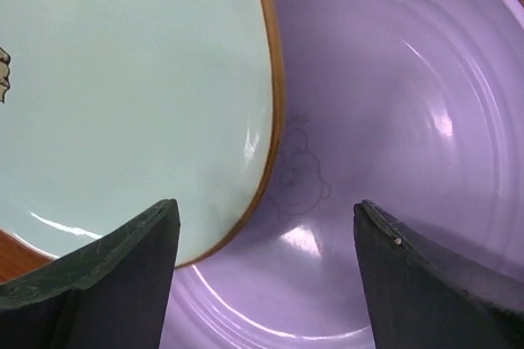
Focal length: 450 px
How far is it, along the gripper's heading, from the fingertips to the pale green flower plate seen at column 90, row 63?
=> 0.051 m
How far apart sideways are the gripper tips and the pale green flower plate seen at column 90, row 63, and in what direction?
=> left: 0.065 m
How far sideways must you move the gripper to be aligned with the lavender plate seen at column 428, row 108?
=> right: 0.062 m
fingertips to the lavender plate seen at column 428, row 108, forward component along the tool axis only?
=> 0.039 m
